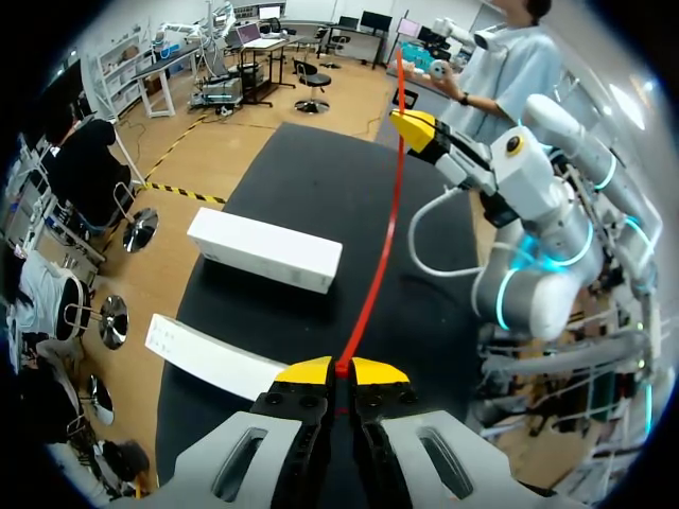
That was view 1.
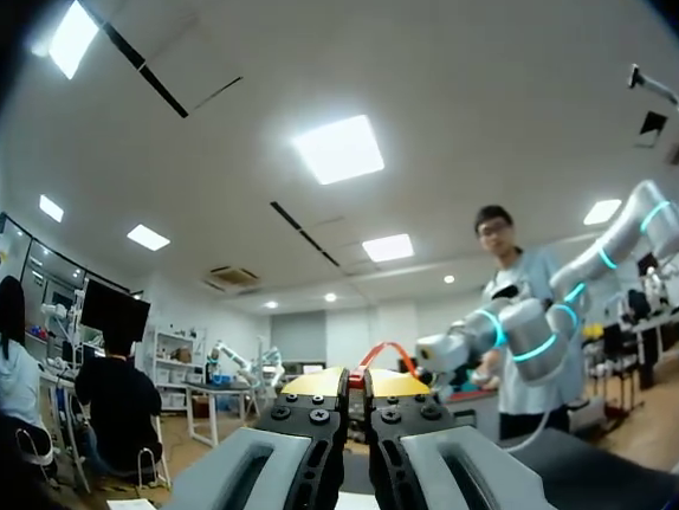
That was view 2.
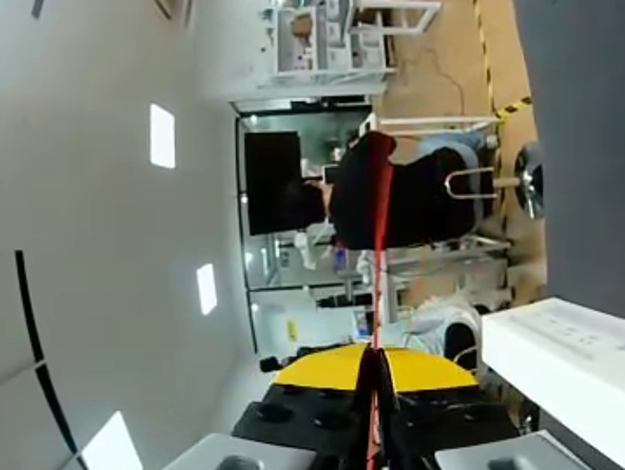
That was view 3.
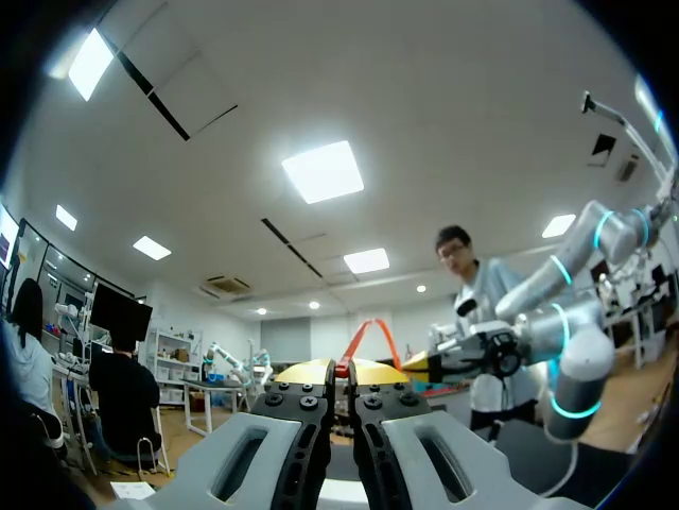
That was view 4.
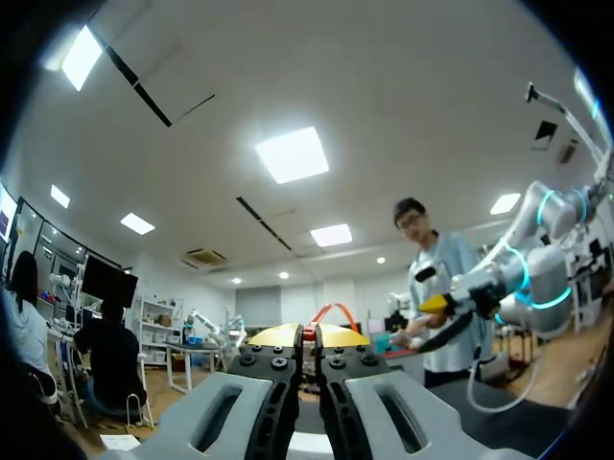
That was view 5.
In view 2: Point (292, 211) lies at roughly 2.624 m from the camera.
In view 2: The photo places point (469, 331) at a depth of 0.441 m.
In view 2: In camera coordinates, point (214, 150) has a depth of 1.777 m.
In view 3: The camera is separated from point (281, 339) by 5.754 m.
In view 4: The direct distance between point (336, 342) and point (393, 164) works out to 4.361 m.
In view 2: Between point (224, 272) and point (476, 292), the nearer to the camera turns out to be point (224, 272).
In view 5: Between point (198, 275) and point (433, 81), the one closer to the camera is point (433, 81).
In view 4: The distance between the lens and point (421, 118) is 1.421 m.
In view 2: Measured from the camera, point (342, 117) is 1.610 m away.
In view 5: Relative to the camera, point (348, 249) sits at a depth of 3.971 m.
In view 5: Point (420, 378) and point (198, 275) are 5.228 m apart.
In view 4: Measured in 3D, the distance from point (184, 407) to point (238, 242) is 3.554 m.
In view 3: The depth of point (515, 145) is 1.669 m.
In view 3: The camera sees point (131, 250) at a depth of 2.855 m.
